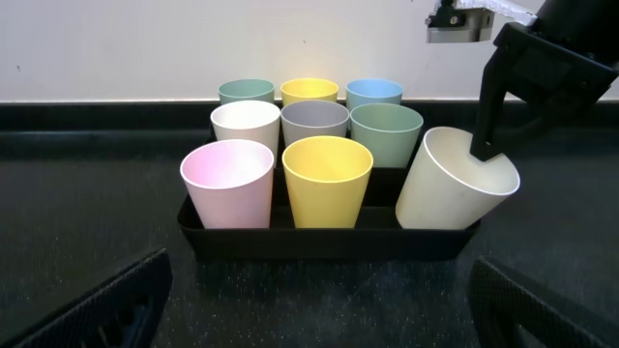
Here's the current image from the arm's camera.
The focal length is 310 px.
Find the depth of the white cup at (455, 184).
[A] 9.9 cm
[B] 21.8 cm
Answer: B
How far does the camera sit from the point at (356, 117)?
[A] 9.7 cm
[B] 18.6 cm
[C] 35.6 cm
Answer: C
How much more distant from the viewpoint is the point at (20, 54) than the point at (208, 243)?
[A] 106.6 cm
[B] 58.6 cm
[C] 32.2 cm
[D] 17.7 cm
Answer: D
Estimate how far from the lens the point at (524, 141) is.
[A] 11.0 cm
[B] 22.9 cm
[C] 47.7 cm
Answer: B
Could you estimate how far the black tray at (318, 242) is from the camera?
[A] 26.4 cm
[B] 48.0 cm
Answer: A
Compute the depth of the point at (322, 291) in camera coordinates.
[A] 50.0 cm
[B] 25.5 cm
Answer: B
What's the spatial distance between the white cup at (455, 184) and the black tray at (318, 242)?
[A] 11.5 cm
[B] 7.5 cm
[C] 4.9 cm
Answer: A
